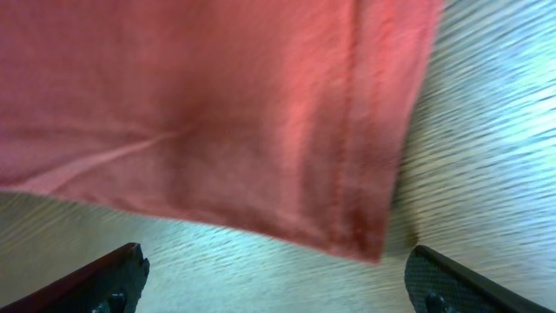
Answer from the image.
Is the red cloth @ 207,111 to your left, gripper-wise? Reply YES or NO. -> YES
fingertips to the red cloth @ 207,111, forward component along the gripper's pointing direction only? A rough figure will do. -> 1 centimetre more.
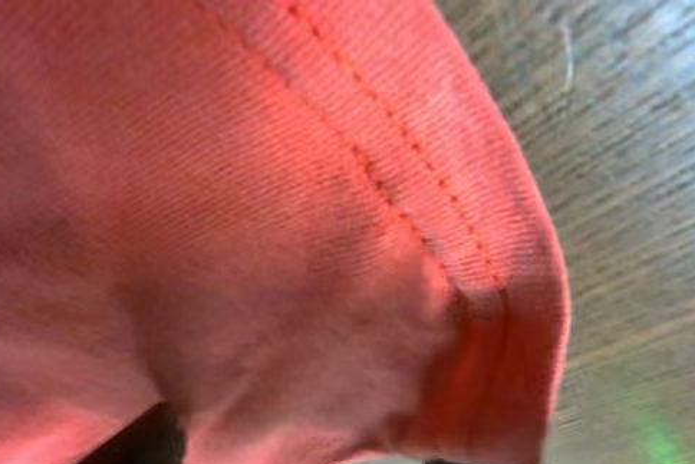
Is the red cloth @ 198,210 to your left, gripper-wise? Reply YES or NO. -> YES
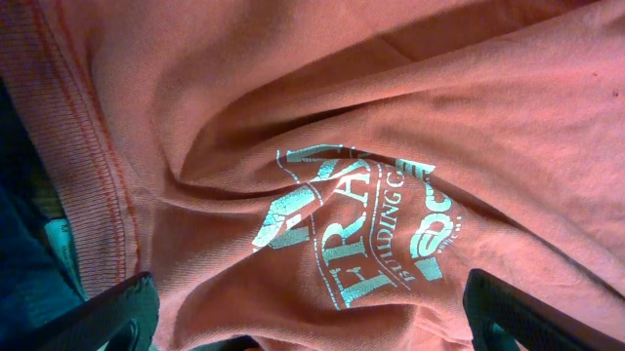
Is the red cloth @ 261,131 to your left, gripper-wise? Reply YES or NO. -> YES
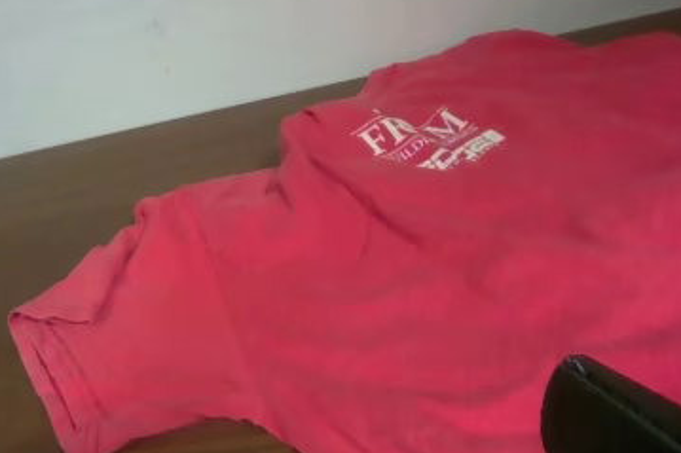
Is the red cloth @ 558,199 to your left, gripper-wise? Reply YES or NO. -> NO
